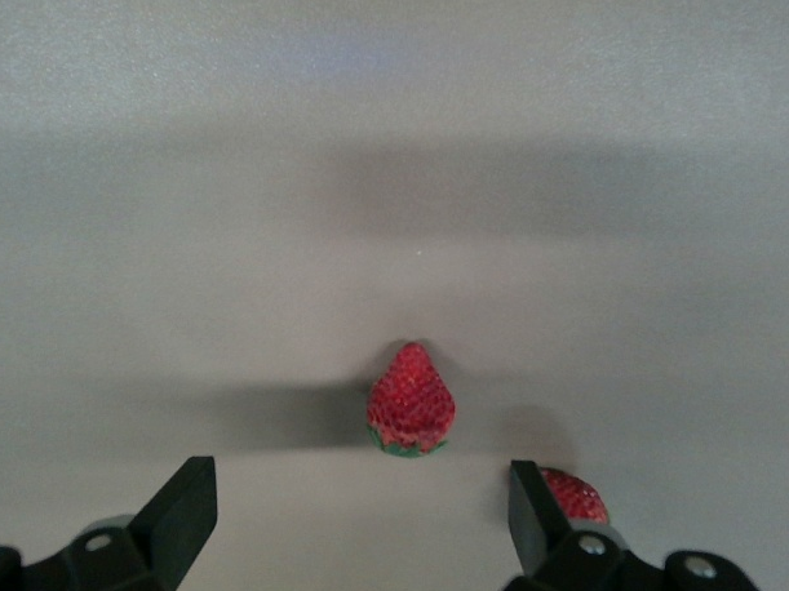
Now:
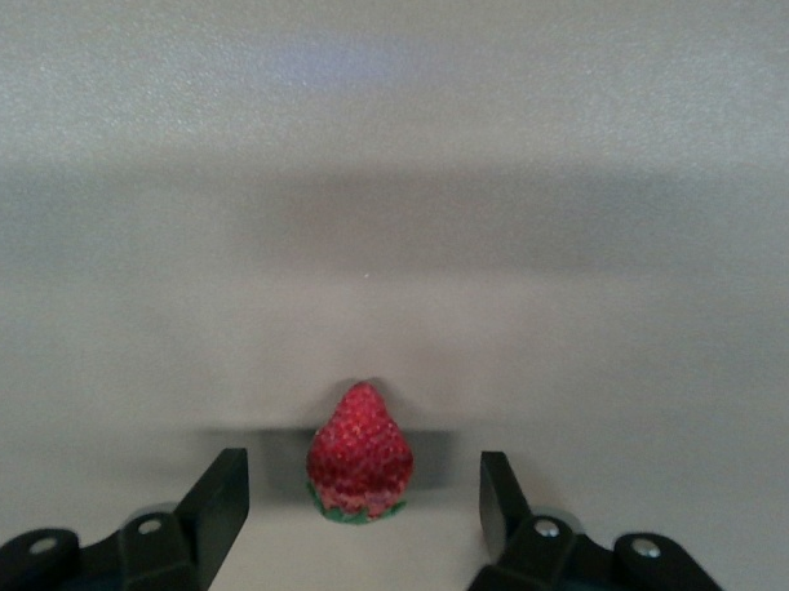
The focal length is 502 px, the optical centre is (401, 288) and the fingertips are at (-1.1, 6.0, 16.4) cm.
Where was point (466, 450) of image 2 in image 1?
[497, 401]
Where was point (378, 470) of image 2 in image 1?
[430, 412]
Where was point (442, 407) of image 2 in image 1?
[477, 363]
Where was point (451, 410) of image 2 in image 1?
[485, 367]
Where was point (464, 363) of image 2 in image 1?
[497, 326]
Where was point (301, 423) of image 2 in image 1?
[358, 376]
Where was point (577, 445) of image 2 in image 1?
[589, 399]
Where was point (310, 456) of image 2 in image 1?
[371, 401]
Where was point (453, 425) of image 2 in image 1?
[486, 379]
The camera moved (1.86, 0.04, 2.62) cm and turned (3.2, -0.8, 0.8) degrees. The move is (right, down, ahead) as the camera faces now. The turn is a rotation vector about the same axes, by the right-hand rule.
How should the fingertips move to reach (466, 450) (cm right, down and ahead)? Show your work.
Same point in image 1: (497, 401)
Lens distortion: small
With the camera's turn undone = (497, 401) rotated by (-3.2, 0.8, -0.8) degrees = (508, 430)
Disparity in x = 508 - 466 = 42 px
Pixels from centre = 508 - 401 = 107 px
Depth = (focal length * move right - pixels from centre * move ahead) / disparity = (502 * 1.86 - 107 * 2.62) / 42 = (933.72 - 280.34) / 42 = 653.38 / 42 = 15.6 cm
Right of the camera = (x - centre x) * depth / focal length = (466 - 401) * 15.6 / 502 = 2.0 cm
Down from the camera = (y - centre y) * depth / focal length = (450 - 288) * 15.6 / 502 = 5.0 cm
From the fingertips = (right, down, depth) - fingertips = (2.0, 5.0, 15.6) - (-1.1, 6.0, 16.4) = (3.1, -1.0, -0.8) cm
Would the fingertips close on that exact spot? maybe
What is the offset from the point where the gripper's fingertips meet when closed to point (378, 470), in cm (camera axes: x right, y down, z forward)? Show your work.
Same point in image 1: (430, 412)
Lens distortion: small
With the camera's turn undone = (430, 412) rotated by (-3.2, 0.8, -0.8) degrees = (440, 442)
Disparity in x = 440 - 378 = 62 px
Pixels from centre = 440 - 401 = 39 px
Depth = (focal length * move right - pixels from centre * move ahead) / disparity = (502 * 1.86 - 39 * 2.62) / 62 = (933.72 - 102.18) / 62 = 831.54 / 62 = 13.4 cm
Right of the camera = (x - centre x) * depth / focal length = (378 - 401) * 13.4 / 502 = -0.6 cm
Down from the camera = (y - centre y) * depth / focal length = (470 - 288) * 13.4 / 502 = 4.9 cm
From the fingertips = (right, down, depth) - fingertips = (-0.6, 4.9, 13.4) - (-1.1, 6.0, 16.4) = (0.5, -1.1, -3.0) cm
Would the fingertips close on that exact spot? maybe
